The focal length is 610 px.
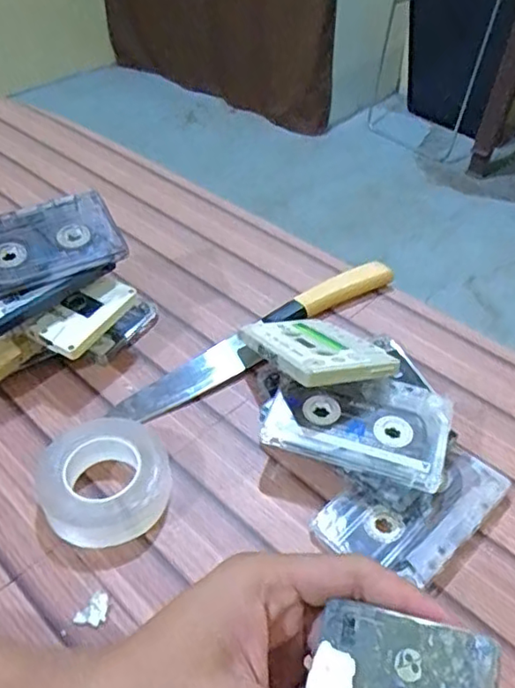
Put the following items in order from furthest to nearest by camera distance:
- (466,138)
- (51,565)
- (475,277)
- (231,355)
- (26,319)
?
1. (466,138)
2. (475,277)
3. (231,355)
4. (26,319)
5. (51,565)

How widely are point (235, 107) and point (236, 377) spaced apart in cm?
230.8

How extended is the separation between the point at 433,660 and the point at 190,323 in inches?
11.79

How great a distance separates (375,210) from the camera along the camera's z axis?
6.647 feet

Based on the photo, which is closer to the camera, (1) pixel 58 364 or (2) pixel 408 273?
(1) pixel 58 364

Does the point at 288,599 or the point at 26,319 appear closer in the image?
the point at 288,599

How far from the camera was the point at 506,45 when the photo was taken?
6.497 feet

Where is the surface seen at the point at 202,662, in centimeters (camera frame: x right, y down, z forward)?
(-1.9, 11.0, 21.0)

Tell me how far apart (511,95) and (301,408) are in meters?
2.108

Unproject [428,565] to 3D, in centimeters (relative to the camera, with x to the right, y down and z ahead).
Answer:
(8.4, 10.9, 30.0)

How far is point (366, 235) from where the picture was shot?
74.93 inches

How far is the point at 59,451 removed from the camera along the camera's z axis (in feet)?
1.134

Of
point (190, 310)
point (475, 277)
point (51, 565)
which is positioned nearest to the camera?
point (51, 565)

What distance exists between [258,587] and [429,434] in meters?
0.151

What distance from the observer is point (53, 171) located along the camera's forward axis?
637 millimetres

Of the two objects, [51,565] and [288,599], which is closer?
[288,599]

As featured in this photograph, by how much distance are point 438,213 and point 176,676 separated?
1.969m

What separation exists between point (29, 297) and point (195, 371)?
11.5 cm

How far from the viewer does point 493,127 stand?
213.2 centimetres

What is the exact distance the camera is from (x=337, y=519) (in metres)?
0.324

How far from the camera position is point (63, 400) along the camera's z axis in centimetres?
39.6

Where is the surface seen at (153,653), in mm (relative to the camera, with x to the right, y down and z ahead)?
(-37, 110, 217)

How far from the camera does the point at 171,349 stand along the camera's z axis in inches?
17.05
